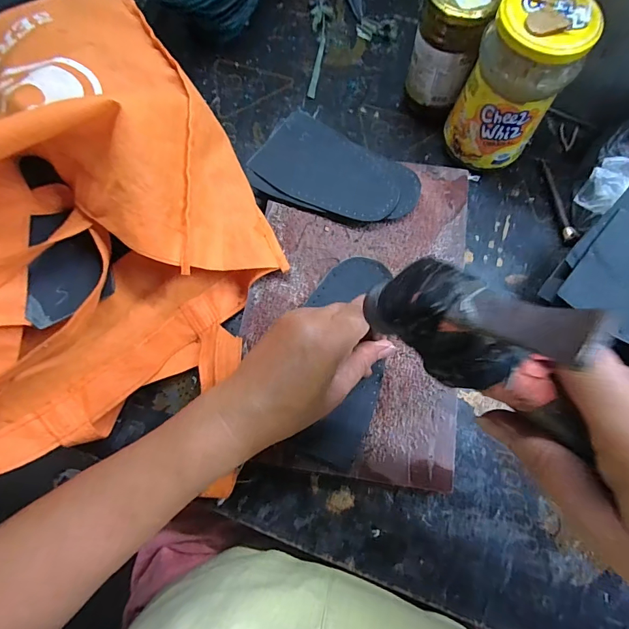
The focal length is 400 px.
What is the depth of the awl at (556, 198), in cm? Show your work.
Endpoints: (539, 160), (575, 242)
Actual span ≈ 8.6 cm
Apparent span = √((575 − 539)² + (242 − 160)²) = 90 px
Depth = focal length × actual span / apparent span = 400 × 8.6 / 90 = 38.2 cm
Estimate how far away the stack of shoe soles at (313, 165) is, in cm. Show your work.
Endpoints: (267, 139), (392, 211)
Actual span ≈ 13.4 cm
Apparent span = √((392 − 267)² + (211 − 139)²) = 144 px
Depth = focal length × actual span / apparent span = 400 × 13.4 / 144 = 37.2 cm
